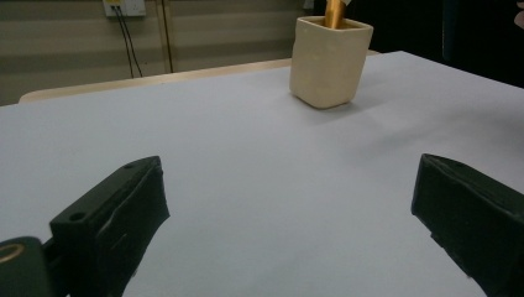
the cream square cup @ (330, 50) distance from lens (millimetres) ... 326
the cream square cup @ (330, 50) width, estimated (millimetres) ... 97
